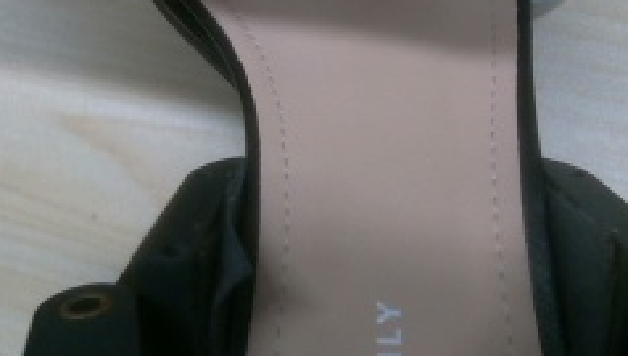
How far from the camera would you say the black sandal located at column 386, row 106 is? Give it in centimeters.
9 centimeters
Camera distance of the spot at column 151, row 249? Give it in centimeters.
7 centimeters
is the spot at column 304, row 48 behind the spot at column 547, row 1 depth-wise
no
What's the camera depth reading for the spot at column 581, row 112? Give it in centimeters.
15 centimeters
